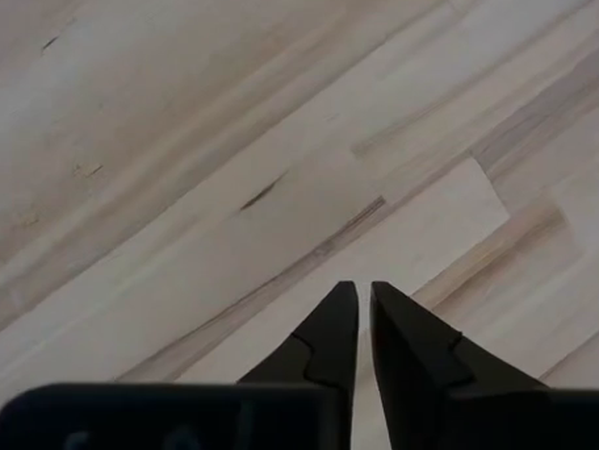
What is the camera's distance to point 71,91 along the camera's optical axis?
0.630 ft

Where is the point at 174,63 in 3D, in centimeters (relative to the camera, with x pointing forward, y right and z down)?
(19.4, -5.6, -7.2)

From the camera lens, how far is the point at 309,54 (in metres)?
0.198

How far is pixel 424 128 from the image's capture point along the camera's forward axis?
208mm

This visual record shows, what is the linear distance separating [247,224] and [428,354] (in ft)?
0.493

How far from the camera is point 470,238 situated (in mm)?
219

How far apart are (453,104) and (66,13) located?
0.179 meters

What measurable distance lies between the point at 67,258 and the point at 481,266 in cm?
20.6

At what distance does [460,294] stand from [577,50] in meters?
0.139

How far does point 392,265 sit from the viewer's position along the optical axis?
0.715 ft

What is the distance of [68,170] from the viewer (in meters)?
0.197

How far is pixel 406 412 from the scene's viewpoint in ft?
0.242

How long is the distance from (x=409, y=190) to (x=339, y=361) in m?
0.160

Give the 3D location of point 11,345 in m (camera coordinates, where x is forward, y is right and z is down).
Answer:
(0.206, -0.135, 0.057)

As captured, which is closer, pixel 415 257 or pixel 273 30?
pixel 273 30

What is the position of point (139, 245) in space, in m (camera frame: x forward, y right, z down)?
(0.205, -0.075, 0.010)

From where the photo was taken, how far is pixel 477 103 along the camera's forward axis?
0.683 feet

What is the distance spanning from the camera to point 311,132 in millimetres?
204

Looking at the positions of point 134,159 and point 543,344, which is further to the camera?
point 543,344

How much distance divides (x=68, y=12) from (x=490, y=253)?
0.229 m
